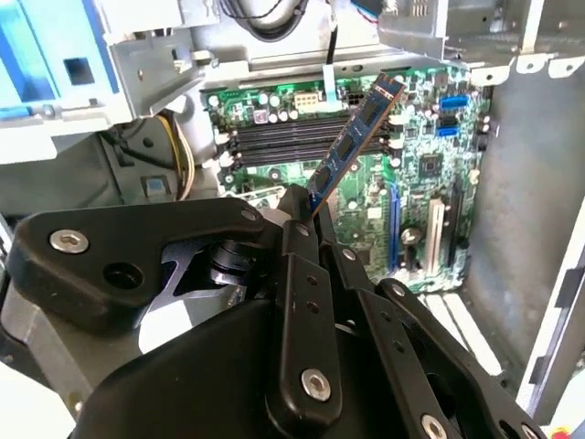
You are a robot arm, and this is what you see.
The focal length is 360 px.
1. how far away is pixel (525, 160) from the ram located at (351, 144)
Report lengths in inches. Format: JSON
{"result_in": 8.4}
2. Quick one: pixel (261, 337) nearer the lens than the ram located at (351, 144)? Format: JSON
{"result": true}
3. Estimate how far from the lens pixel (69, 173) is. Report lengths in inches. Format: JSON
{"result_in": 10.9}
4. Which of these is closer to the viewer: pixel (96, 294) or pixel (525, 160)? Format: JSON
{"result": "pixel (96, 294)"}
